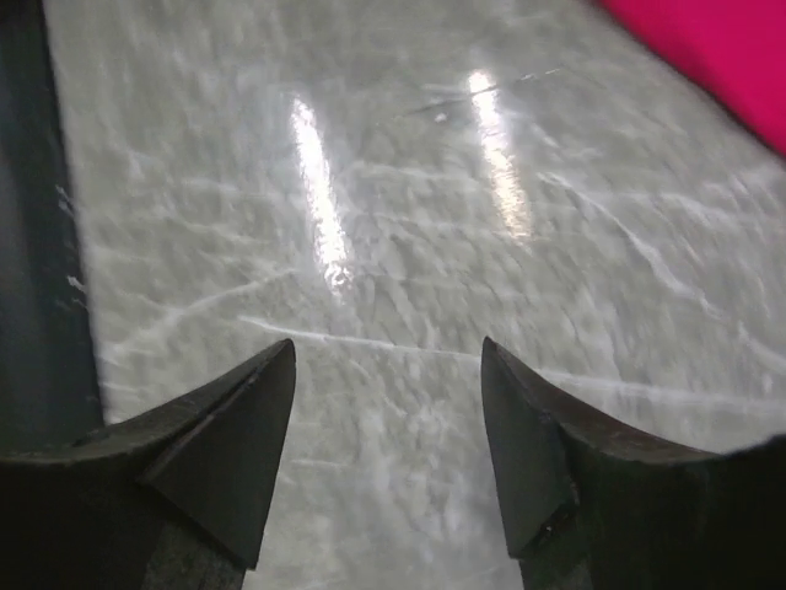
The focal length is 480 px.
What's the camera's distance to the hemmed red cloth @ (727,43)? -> Roughly 256mm
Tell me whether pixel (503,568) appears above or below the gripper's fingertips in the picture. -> Below
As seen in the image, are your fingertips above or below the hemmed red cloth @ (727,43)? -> Below
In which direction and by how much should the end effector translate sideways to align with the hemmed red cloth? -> Right 178mm
